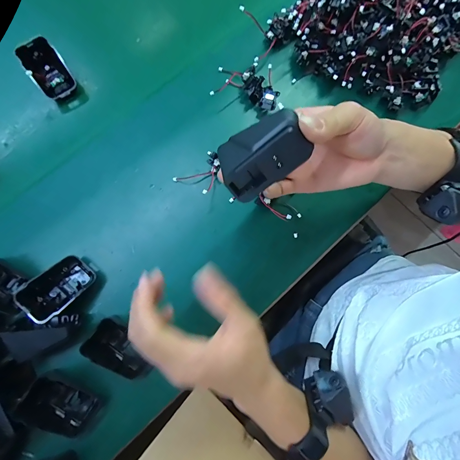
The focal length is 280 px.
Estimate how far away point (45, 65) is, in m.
0.345
